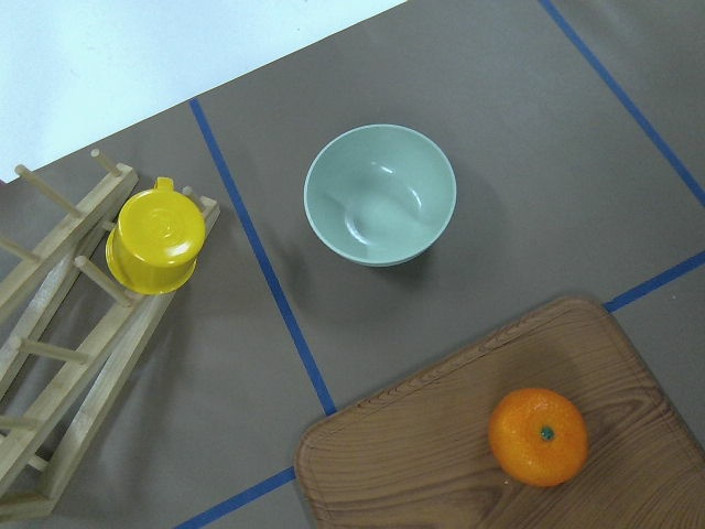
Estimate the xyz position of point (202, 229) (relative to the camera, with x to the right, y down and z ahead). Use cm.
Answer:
(-12.2, -3.1, 41.5)

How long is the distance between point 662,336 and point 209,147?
47.4 cm

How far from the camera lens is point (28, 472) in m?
0.447

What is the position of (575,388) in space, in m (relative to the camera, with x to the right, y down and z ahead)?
(0.186, 0.101, 0.429)

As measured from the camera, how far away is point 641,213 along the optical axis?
48.3 cm

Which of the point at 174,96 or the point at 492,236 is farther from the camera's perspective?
the point at 174,96

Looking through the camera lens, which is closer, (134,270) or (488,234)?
(134,270)

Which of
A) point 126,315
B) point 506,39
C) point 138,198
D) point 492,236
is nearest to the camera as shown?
point 138,198

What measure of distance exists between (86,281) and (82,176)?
4.85 inches

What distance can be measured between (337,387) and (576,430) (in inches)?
7.69

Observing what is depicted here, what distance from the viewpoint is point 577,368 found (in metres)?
0.433

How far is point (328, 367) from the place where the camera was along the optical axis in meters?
0.461

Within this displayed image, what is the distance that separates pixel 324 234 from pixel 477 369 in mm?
178

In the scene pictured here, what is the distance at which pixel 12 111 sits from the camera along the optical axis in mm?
590

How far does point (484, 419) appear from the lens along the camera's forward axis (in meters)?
0.425

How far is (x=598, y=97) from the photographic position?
528 mm

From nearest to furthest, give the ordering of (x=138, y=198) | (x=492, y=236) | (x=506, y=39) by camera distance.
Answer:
1. (x=138, y=198)
2. (x=492, y=236)
3. (x=506, y=39)

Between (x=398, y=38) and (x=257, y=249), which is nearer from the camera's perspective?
(x=257, y=249)

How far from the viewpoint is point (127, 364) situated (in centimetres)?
46.3

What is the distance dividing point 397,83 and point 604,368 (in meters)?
0.351

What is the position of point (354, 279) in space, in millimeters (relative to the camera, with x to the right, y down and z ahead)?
(1, 11, 487)

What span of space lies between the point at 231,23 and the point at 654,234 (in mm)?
512

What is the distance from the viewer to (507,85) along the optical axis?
0.542 m
